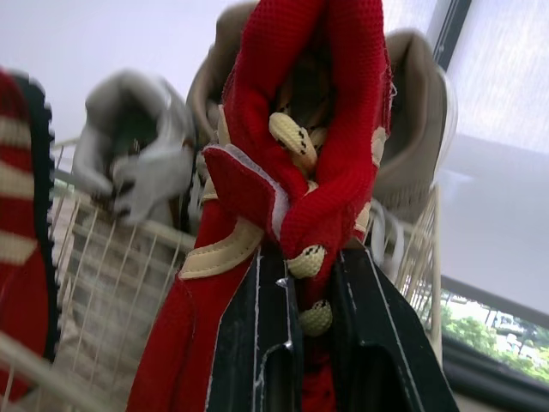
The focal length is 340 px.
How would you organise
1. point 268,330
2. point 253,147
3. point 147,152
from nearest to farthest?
point 268,330, point 253,147, point 147,152

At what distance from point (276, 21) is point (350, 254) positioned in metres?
0.054

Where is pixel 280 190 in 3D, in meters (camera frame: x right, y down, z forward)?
(0.001, -0.004, 0.078)

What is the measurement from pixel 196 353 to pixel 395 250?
0.133 meters

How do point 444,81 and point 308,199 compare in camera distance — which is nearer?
point 308,199

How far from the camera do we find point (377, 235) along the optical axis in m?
0.192

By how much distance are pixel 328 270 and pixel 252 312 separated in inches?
0.76

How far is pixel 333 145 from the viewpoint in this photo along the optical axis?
0.265 ft

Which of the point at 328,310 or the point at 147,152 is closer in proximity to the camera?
the point at 328,310

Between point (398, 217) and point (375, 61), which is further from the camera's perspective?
point (398, 217)

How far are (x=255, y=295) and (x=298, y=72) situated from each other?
5.8 centimetres

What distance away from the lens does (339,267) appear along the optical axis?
7.1 cm

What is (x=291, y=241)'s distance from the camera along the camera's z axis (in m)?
0.070

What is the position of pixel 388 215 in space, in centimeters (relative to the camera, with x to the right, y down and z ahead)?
(6.5, 0.4, 19.2)

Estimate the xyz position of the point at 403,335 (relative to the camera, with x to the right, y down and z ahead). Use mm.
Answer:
(24, 23, 61)

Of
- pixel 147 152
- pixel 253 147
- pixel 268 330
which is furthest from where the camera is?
pixel 147 152

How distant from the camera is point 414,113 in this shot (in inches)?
7.72

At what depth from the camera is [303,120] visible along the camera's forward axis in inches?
3.53

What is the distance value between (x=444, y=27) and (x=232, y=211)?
721mm

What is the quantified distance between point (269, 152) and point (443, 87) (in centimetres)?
15.6

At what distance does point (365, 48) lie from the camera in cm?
7.6

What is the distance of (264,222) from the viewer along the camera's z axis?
8.6 centimetres

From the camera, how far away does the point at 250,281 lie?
66 millimetres
